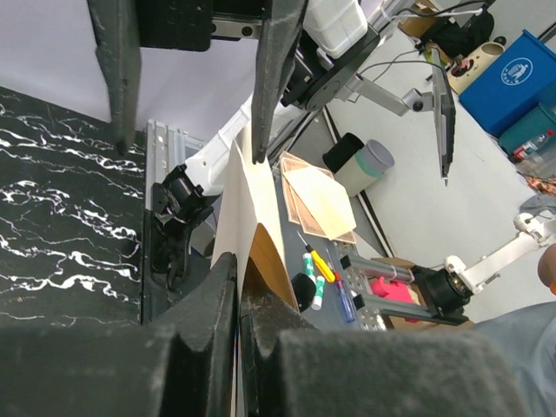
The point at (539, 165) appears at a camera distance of 2.23 m.
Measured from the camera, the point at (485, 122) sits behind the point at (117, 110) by 2.27 m.
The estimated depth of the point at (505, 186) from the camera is 2.24 m.
